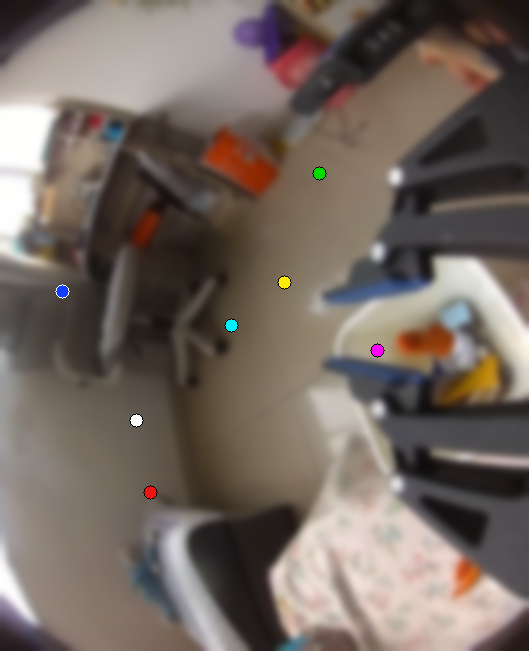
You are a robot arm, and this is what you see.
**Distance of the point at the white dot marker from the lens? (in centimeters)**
106.8

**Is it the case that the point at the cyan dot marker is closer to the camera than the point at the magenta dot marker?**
no

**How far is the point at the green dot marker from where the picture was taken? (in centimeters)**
78.3

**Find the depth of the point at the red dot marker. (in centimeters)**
88.4

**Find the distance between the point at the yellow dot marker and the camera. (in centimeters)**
84.0

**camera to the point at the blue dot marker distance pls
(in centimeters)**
96.0

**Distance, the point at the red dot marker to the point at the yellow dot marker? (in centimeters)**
108.6

